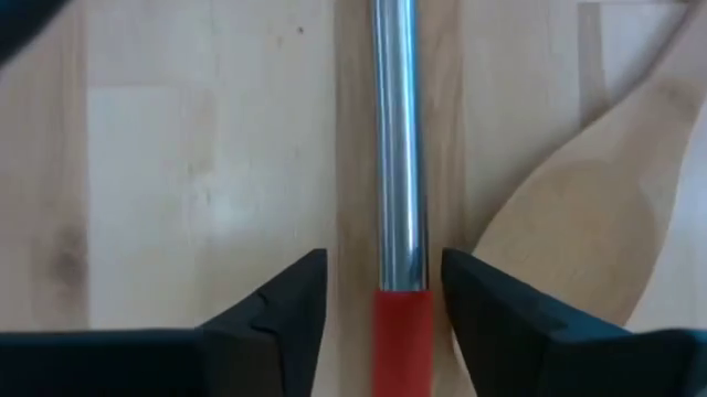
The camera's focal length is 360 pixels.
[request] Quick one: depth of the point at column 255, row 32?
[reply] about 0.130 meters
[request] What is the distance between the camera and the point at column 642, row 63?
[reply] about 0.136 meters
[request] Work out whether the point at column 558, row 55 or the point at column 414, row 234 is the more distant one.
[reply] the point at column 558, row 55
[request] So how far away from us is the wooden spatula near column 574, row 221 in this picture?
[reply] about 0.127 meters
